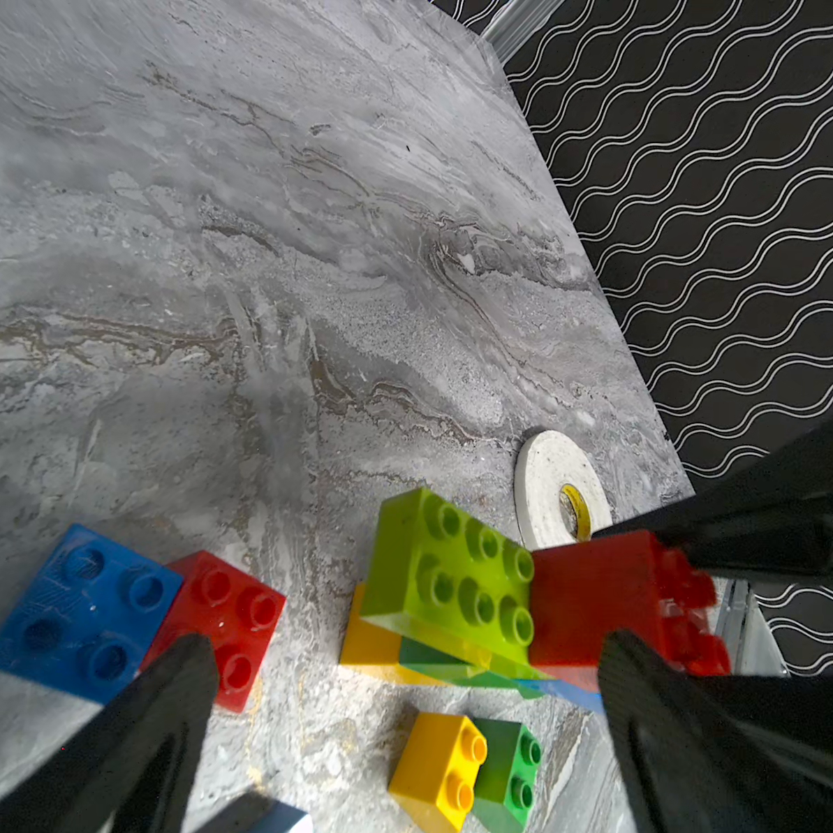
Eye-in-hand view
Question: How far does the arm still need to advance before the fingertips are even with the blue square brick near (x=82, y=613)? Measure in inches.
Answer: 0.7 in

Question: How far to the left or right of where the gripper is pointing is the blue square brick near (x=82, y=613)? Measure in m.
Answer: 0.081 m left

